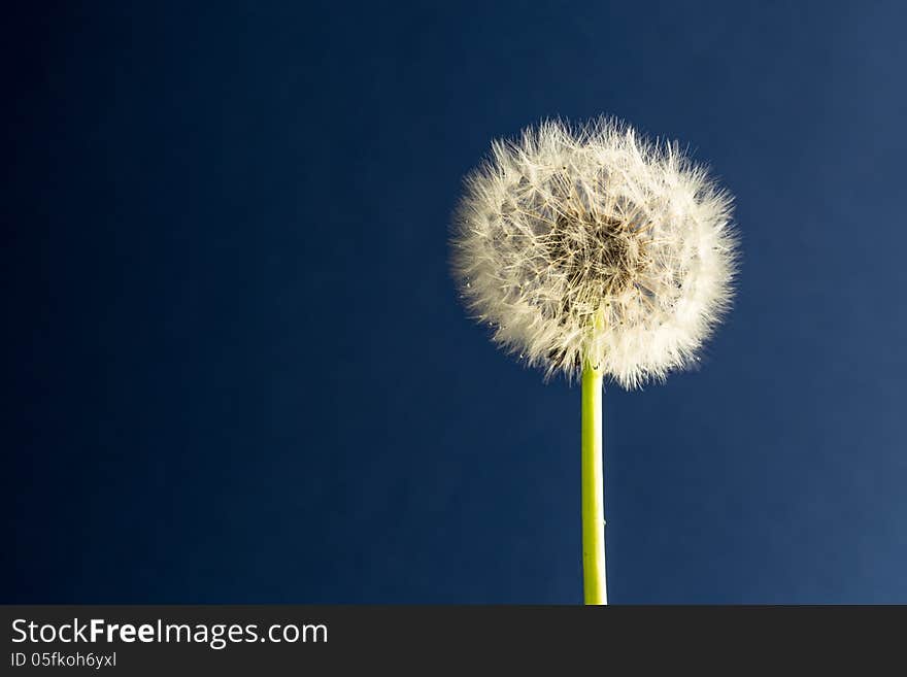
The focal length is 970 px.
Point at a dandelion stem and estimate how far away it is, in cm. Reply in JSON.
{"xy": [594, 491], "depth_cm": 15.2}
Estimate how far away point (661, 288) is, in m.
0.165
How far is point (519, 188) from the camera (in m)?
0.173
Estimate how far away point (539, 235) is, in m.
0.166
